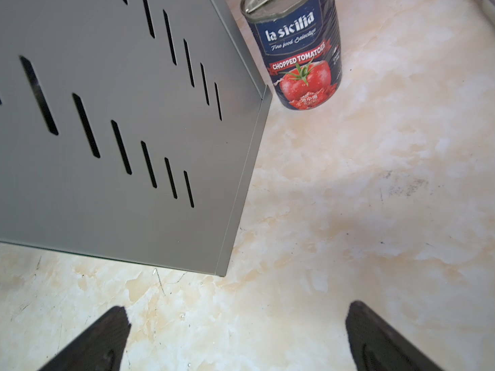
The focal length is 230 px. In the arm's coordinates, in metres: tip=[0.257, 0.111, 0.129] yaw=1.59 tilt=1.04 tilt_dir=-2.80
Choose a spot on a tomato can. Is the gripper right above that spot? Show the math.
Tomato can: at (291, 21)
Going straight down, the gripper lands at: (302, 313)
Offset right in the picture ≈ 0.045 m, after correcting for the viewing angle (in raw pixels, the point is left of the landing spot)
Offset up in the picture ≈ 0.184 m
Picture right, in the arm's axes = (cos(yaw), sin(yaw)) = (cos(1.59), sin(1.59)) = (-0.019, 1.000)
Picture up, in the arm's axes = (-sin(yaw), cos(yaw)) = (-1.000, -0.019)
Move = offset right × picture right + offset up × picture up = 0.045 × (-0.019, 1.000) + 0.184 × (-1.000, -0.019) = (-0.185, 0.042) m
Target = tip + move = (0.257, 0.111) + (-0.185, 0.042) = (0.072, 0.153) m
Distance to move = √((-0.185)² + 0.042²) = 0.190 m
Lined up (within 0.02 m)? 0.190 ≥ 0.02, so no
